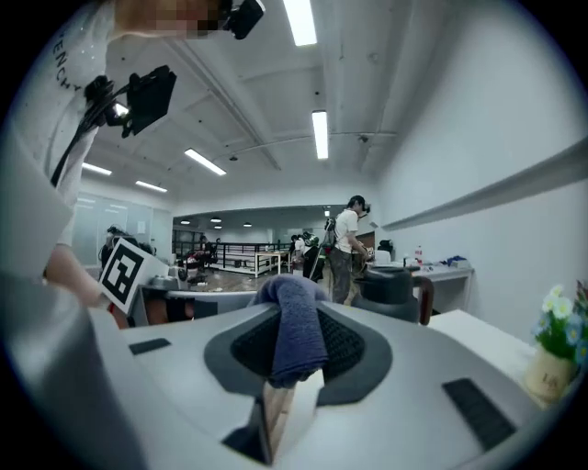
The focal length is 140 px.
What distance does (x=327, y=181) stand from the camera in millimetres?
3955

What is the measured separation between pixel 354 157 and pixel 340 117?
144.3 cm

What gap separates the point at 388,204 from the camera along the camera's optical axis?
291.5cm

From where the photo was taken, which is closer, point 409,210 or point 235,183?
point 409,210

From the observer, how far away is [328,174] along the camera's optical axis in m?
3.959

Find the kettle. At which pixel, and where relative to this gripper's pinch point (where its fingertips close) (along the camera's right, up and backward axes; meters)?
[397, 288], offset (0.176, -0.040, -0.091)

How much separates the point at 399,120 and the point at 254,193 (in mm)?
4331

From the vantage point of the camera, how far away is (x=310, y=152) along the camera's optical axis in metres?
3.451

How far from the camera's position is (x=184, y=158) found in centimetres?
346.5

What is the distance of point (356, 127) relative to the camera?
7.501 ft

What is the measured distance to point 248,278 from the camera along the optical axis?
3.954 m

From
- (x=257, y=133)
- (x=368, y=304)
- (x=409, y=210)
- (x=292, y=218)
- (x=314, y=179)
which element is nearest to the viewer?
(x=368, y=304)

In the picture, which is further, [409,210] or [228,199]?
[228,199]

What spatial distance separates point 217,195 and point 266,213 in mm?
2065

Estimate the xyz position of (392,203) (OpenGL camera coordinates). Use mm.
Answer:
(2098, 684, -2687)

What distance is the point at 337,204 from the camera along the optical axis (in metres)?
3.839

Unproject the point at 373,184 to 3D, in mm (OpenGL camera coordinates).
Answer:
(2208, 1470, -3638)

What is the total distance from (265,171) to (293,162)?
1039mm
